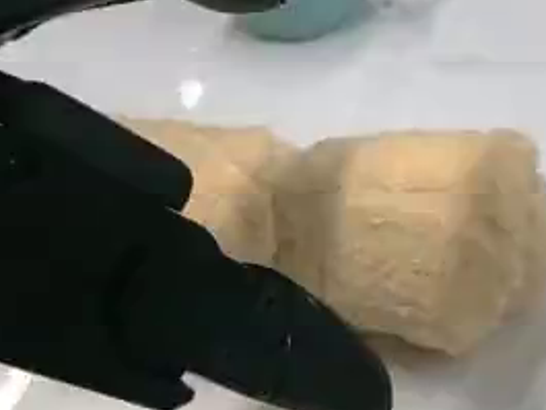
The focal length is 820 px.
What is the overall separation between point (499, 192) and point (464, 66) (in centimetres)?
15.2

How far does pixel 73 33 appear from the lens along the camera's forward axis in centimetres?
46.1

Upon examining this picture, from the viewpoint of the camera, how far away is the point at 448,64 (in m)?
0.371

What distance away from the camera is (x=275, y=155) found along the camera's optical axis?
25.9 centimetres

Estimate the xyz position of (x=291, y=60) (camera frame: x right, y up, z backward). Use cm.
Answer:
(0.9, 7.2, -39.8)

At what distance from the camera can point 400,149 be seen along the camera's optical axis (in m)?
0.241

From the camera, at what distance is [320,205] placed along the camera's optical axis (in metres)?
0.242

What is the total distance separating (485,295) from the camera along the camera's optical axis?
23.0 centimetres

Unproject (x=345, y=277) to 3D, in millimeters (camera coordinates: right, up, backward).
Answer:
(21, -21, -237)

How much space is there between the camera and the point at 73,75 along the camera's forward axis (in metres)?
0.427

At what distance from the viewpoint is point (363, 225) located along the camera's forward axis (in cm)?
23.2

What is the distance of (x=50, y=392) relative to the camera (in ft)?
0.909

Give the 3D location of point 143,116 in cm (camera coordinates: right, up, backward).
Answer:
(-6.0, 4.2, -38.7)

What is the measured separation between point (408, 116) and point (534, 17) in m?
0.097
